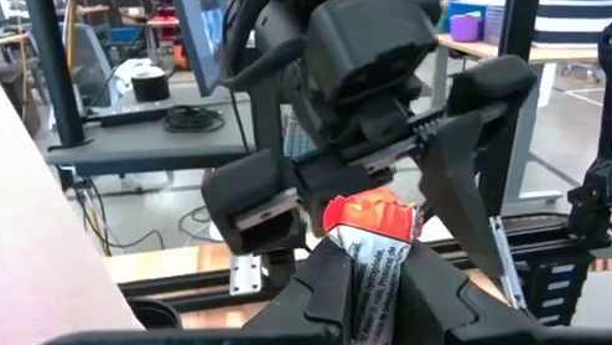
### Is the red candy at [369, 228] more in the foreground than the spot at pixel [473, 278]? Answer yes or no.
Yes.

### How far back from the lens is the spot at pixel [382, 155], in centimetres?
21.2

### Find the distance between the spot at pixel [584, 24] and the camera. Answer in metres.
1.985

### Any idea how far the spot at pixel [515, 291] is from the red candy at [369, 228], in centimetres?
65.3

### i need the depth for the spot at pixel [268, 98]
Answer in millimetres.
548

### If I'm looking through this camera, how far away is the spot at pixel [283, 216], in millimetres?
214

